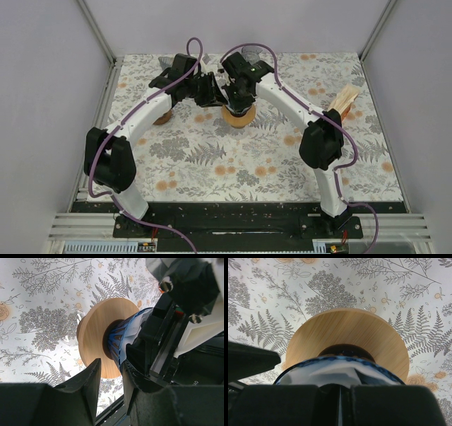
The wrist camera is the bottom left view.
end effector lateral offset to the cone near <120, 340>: 0.4 in to the right.
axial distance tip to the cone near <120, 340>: 0.5 in.
